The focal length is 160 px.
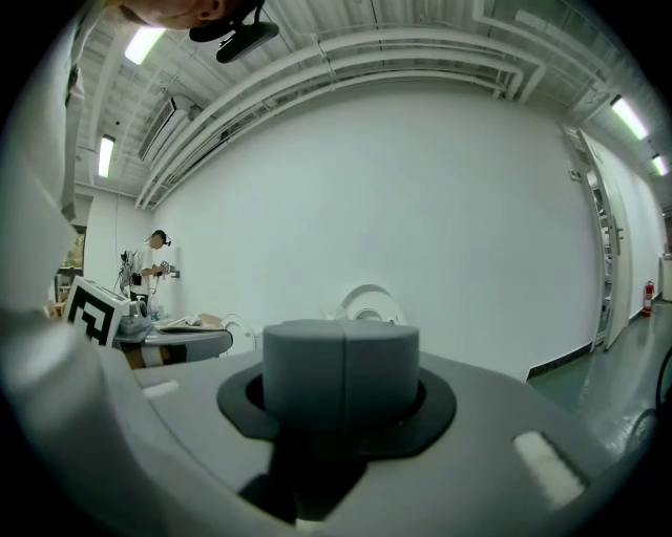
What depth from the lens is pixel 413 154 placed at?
785 millimetres

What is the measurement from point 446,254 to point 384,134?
849 mm

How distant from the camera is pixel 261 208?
1105mm

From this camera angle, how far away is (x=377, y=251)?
2.779 feet

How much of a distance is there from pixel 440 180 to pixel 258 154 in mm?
1462

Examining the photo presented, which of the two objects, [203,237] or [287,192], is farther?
[203,237]

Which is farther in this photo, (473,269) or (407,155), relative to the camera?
(407,155)

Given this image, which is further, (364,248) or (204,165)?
(204,165)

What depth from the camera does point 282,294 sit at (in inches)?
40.34

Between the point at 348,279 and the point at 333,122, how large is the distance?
117.9cm

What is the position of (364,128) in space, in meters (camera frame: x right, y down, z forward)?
(0.179, -0.952, 0.878)

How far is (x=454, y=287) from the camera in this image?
0.724 meters

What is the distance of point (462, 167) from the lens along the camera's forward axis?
696mm

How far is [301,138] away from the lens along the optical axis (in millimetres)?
1029

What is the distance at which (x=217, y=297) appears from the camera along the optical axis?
126.0 centimetres

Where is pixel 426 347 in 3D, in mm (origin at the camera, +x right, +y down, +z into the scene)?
(490, 455, 758)

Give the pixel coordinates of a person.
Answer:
(146, 256)

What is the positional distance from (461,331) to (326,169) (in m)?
1.285
